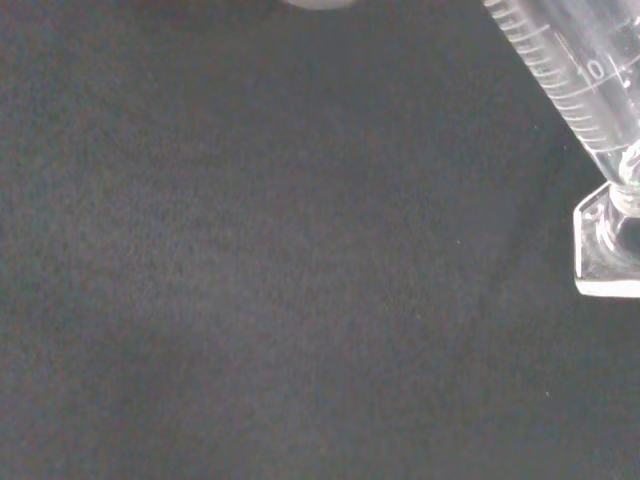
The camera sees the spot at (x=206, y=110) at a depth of 26.7 cm.
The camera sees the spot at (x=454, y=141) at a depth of 29.2 cm.
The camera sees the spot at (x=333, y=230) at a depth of 29.2 cm.
